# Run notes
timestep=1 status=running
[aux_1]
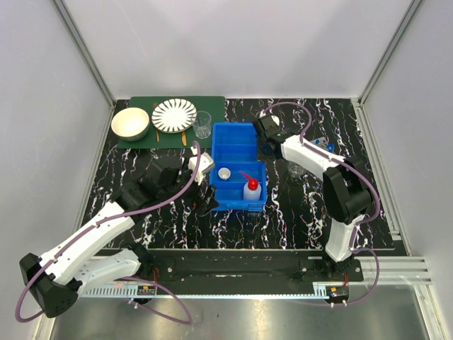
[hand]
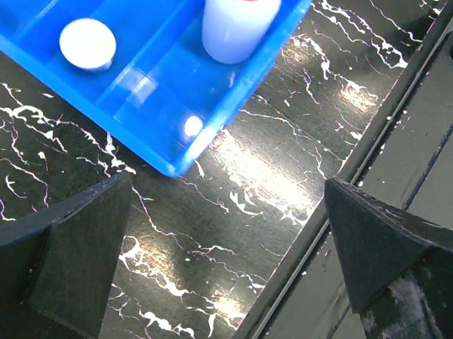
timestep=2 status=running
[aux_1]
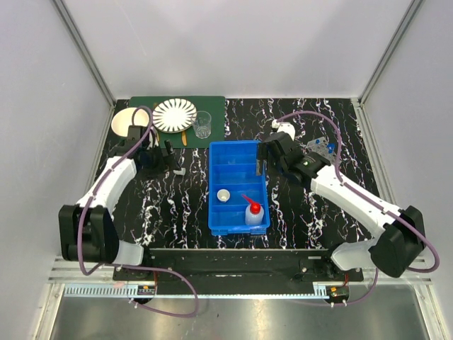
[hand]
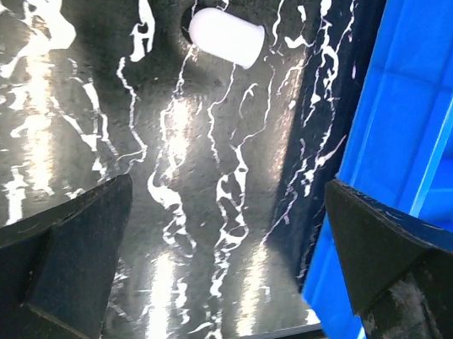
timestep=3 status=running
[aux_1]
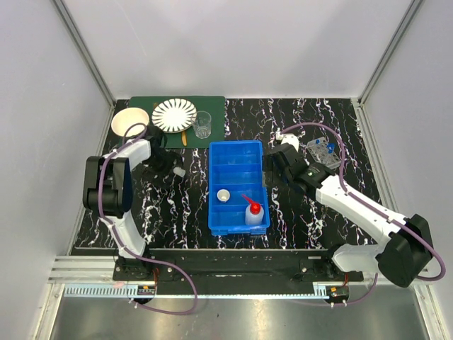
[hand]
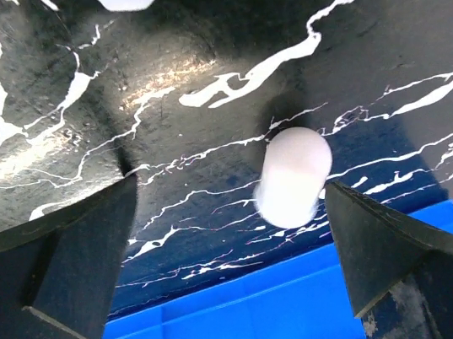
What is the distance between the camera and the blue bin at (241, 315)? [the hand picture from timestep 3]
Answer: 246 millimetres
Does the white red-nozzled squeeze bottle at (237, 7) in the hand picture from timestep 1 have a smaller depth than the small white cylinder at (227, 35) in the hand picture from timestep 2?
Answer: No
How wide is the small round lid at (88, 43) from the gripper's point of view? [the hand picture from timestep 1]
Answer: 50 millimetres
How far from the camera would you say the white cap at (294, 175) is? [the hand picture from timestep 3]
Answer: 127 millimetres
